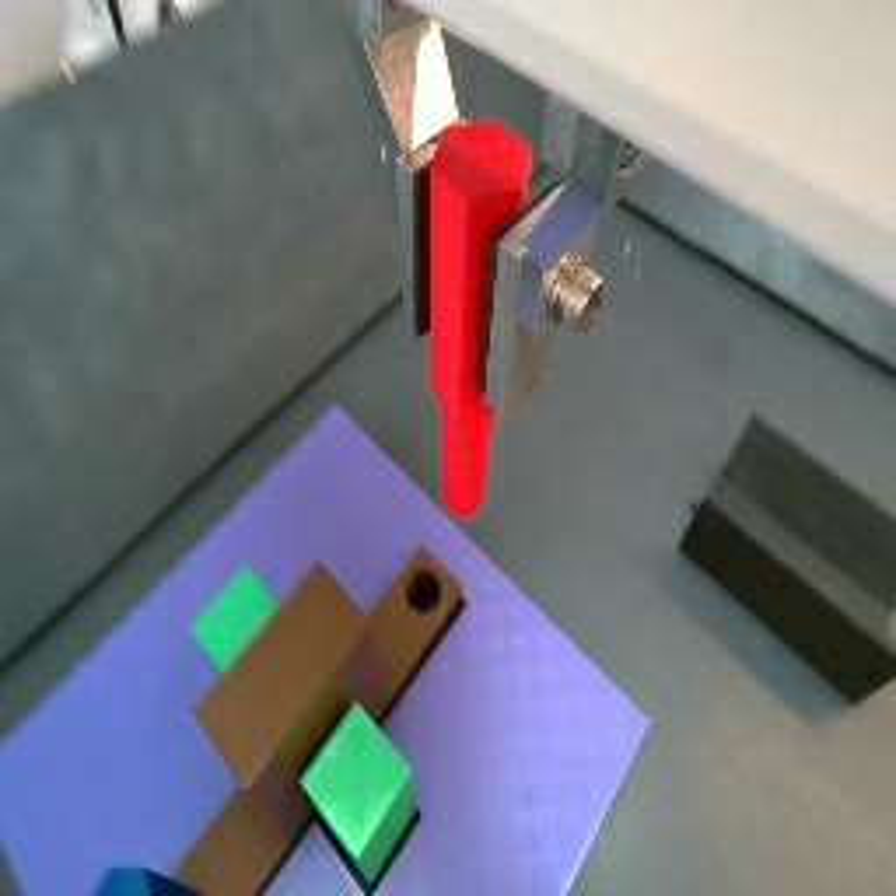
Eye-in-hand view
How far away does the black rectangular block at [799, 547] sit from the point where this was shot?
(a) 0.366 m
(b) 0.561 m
(a)
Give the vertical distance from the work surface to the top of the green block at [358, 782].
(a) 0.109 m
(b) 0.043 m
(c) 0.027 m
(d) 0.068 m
(a)
